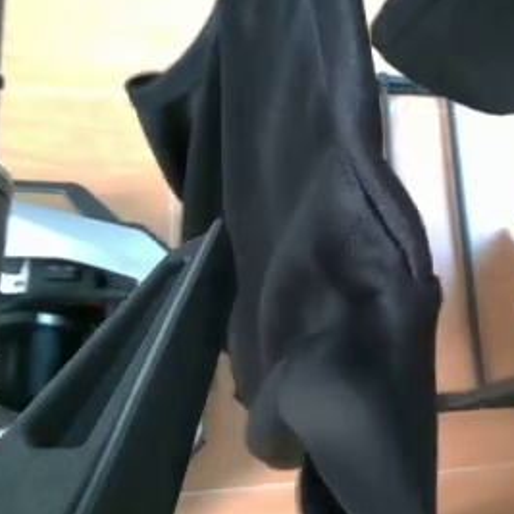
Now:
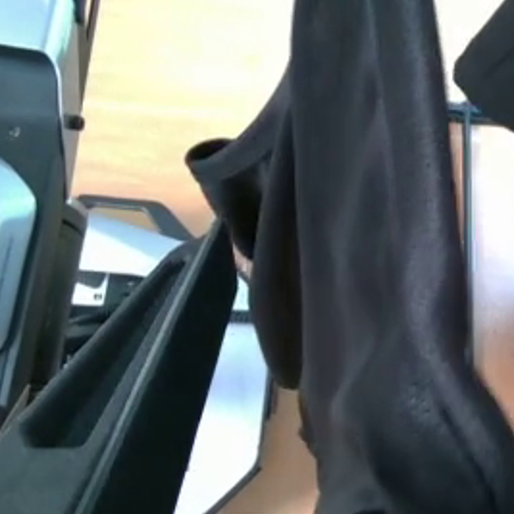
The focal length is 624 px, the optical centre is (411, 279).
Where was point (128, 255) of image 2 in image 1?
[50, 238]
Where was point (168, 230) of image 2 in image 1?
[89, 211]
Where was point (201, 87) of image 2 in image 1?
[110, 66]
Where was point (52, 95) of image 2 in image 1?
out of view
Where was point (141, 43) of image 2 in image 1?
[41, 21]
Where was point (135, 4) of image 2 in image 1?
out of view
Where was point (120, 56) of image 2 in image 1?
[19, 36]
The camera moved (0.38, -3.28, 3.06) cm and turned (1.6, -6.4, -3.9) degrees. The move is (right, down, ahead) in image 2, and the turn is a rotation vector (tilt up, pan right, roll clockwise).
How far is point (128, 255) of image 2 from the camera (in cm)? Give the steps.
Same point in image 1: (50, 238)
Lens distortion: small
Corrected for the turn = (50, 238) rotated by (-1.6, 6.4, 3.9) degrees = (141, 236)
Shift in y = 236 − 255 = -19 px
Pixels from centre = 236 − 279 = -43 px
Depth = (focal length × move down − pixels from centre × move ahead) / shift = (624 × (-3.28) − (-43) × 3.06) / (-19) = (-2046.72 − (-131.58)) / (-19) = -1915.14 / (-19) = 100.8 cm
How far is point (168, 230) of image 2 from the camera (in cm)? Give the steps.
Same point in image 1: (89, 211)
Lens distortion: small
Corrected for the turn = (89, 211) rotated by (-1.6, 6.4, 3.9) degrees = (178, 213)
Shift in y = 213 − 230 = -17 px
Pixels from centre = 213 − 279 = -66 px
Depth = (focal length × move down − pixels from centre × move ahead) / shift = (624 × (-3.28) − (-66) × 3.06) / (-17) = (-2046.72 − (-201.96)) / (-17) = -1844.76 / (-17) = 108.5 cm
